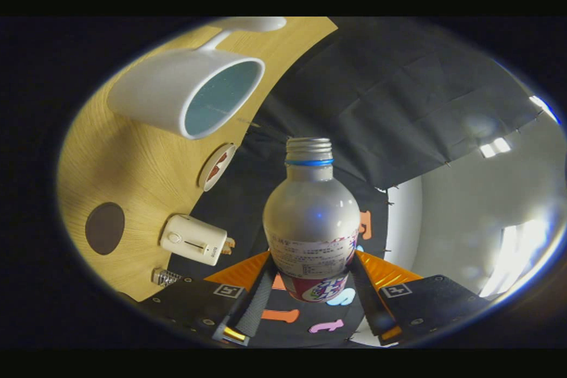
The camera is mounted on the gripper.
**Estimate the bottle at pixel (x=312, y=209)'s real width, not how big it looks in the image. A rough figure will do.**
The estimated width of the bottle at pixel (x=312, y=209) is 6 cm.

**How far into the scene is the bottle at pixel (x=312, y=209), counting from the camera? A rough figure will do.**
In camera coordinates, the bottle at pixel (x=312, y=209) has a depth of 9 cm.

